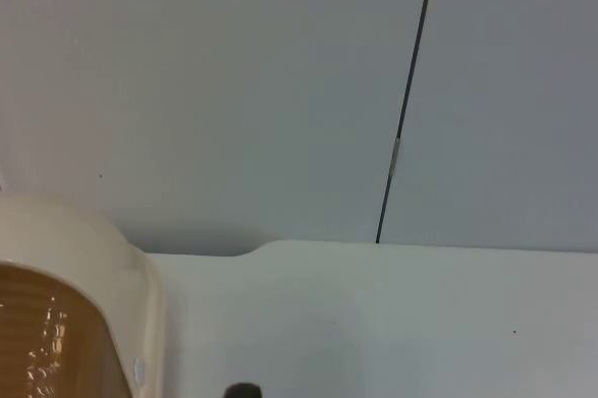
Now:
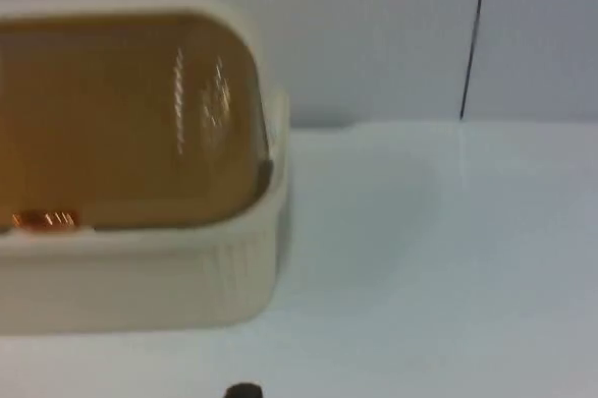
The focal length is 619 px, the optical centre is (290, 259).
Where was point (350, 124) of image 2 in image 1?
[252, 249]
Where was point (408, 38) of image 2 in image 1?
[316, 172]
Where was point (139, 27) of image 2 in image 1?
out of view
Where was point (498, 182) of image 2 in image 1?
[419, 348]
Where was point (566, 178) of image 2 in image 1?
[493, 342]
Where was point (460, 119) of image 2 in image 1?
[376, 248]
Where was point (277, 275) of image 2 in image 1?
out of view
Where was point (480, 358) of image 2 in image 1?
out of view
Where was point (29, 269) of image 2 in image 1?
out of view
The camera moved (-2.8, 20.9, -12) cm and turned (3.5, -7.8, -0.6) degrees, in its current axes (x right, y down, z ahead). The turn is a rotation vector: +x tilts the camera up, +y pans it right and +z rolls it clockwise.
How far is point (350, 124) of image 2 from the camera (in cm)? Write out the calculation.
Match in image 1: (252, 249)
Lens distortion: small
With the camera's turn undone = (252, 249) rotated by (-3.5, 7.8, 0.6) degrees = (336, 287)
Parallax in y = 287 - 124 = 163 px
Pixels from centre = 287 - 259 = 28 px
Depth = (focal length · move down - pixels from centre · move ahead) / parallax = (619 · 20.9 - 28 · (-12)) / 163 = (12937.1 - (-336)) / 163 = 13273.1 / 163 = 81.4 cm
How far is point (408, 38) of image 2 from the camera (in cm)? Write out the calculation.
Match in image 1: (316, 172)
Lens distortion: small
With the camera's turn undone = (316, 172) rotated by (-3.5, 7.8, 0.6) degrees = (402, 210)
Parallax in y = 210 - 38 = 172 px
Pixels from centre = 210 - 259 = -49 px
Depth = (focal length · move down - pixels from centre · move ahead) / parallax = (619 · 20.9 - (-49) · (-12)) / 172 = (12937.1 - 588) / 172 = 12349.1 / 172 = 71.8 cm
